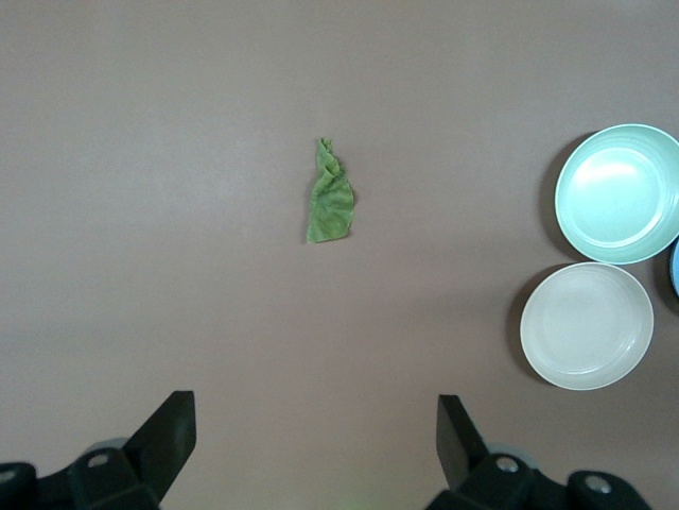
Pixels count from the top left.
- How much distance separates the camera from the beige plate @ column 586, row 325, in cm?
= 62.5
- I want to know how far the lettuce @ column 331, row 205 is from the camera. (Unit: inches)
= 23.7
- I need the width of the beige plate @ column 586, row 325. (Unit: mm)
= 195
